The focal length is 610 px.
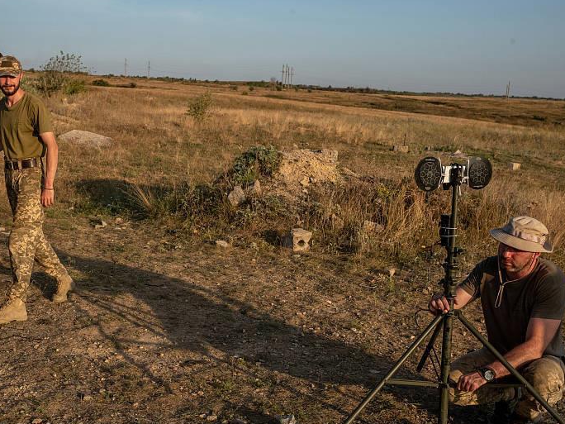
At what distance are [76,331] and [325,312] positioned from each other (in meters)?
2.27

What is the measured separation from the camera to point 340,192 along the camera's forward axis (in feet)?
29.6

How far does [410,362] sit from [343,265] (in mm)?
2473

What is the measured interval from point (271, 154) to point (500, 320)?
19.3 ft

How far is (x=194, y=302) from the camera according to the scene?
5748 mm

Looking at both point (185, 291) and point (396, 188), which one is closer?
point (185, 291)

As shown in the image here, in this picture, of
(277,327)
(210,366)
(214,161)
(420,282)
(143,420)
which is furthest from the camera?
(214,161)

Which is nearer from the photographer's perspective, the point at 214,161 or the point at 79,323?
the point at 79,323

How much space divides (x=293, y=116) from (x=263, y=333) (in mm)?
24999

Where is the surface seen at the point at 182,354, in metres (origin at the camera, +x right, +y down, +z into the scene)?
(-0.75, 1.07, 4.54)

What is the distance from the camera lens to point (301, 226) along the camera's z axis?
8206 millimetres

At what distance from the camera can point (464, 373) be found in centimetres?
410

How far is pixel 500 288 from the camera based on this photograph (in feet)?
12.6

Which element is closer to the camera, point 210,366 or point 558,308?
point 558,308

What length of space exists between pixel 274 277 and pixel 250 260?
63 centimetres

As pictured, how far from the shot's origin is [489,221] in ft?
27.7

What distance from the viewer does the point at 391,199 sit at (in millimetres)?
8503

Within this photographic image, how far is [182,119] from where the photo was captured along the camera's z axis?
22617 millimetres

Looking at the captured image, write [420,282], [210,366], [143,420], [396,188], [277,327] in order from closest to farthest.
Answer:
[143,420]
[210,366]
[277,327]
[420,282]
[396,188]

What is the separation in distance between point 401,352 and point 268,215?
148 inches

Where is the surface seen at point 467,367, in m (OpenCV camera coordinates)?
(1.20, 1.01, 4.12)

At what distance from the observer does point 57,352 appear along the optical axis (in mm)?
4347

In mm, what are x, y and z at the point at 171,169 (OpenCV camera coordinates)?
(-2351, -891, 12703)
